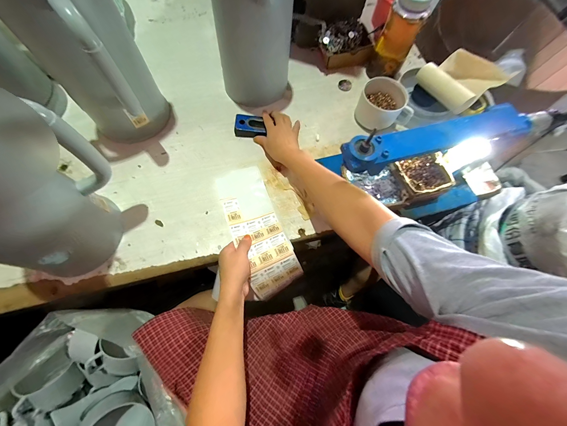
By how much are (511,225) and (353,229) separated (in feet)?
1.592

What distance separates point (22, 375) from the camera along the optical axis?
0.521m

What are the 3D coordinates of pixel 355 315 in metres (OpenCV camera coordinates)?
(0.161, 0.230, 0.541)

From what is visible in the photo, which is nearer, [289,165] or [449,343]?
[449,343]

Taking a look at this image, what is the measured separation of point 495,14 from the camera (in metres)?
1.108

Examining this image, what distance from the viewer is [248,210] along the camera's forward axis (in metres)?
0.522

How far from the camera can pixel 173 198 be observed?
0.545m

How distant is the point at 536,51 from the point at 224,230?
1.607 metres

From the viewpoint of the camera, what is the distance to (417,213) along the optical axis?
55.0 centimetres

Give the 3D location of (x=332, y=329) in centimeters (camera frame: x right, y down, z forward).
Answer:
(10.7, 25.3, 52.7)

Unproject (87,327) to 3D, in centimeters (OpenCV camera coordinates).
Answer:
(-40.1, 23.4, 49.5)

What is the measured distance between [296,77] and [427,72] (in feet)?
1.097

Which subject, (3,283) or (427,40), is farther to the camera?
(427,40)

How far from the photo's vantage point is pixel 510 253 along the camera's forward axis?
561mm

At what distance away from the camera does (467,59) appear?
596 mm

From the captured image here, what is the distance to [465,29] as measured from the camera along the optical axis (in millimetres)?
1255

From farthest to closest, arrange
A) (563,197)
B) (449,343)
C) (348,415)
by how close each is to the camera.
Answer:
(563,197) > (348,415) > (449,343)

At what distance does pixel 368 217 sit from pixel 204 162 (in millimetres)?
401

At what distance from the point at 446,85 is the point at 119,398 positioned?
0.990m

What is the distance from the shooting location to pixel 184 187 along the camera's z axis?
1.819 ft

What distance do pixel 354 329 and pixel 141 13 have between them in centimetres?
107.7

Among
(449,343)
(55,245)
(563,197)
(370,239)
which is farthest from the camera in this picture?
(563,197)

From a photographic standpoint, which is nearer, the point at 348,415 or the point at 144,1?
the point at 348,415
